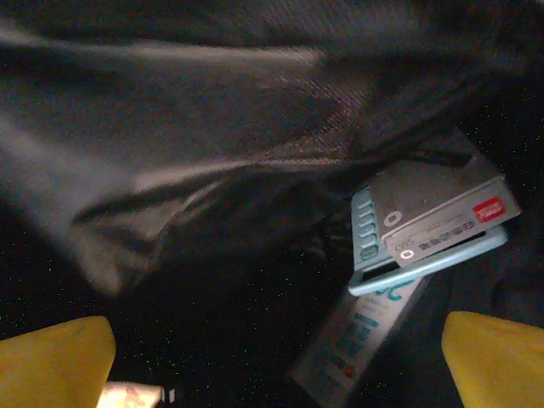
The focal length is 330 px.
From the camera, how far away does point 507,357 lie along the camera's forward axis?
0.070m

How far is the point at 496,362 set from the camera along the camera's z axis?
0.073 metres

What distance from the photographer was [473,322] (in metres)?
0.082

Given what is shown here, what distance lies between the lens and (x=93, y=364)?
0.277ft

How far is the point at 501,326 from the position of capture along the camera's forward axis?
8.0cm

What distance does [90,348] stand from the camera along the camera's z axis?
8.3cm

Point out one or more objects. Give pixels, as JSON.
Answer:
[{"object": "calculator", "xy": [429, 224]}]

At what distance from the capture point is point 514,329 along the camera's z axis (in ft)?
0.257

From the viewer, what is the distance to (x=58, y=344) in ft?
0.245
